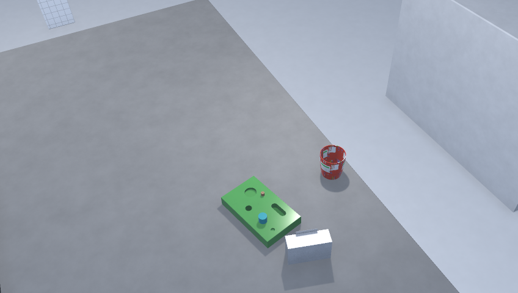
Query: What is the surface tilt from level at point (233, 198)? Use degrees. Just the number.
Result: 0
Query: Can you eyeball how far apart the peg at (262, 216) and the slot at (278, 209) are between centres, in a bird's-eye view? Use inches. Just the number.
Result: 1.8
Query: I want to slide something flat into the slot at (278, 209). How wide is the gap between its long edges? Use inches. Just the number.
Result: 0.6
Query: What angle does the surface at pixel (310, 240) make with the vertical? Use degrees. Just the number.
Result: 90
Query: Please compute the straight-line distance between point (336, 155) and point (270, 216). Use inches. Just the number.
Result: 9.4
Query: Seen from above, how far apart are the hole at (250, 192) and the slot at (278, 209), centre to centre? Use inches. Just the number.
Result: 3.2
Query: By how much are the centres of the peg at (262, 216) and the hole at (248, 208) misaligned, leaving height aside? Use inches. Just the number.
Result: 1.9
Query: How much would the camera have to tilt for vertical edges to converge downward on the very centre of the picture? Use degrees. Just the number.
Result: 45
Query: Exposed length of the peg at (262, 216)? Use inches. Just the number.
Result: 0.7
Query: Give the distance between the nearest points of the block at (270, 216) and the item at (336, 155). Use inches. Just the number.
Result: 5.2
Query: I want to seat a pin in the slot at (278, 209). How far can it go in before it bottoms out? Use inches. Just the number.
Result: 0.6
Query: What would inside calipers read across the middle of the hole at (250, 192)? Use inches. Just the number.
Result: 1.1
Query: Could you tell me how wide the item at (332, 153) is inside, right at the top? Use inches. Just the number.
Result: 2.3
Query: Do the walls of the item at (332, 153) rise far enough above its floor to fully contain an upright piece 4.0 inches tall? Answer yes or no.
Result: no
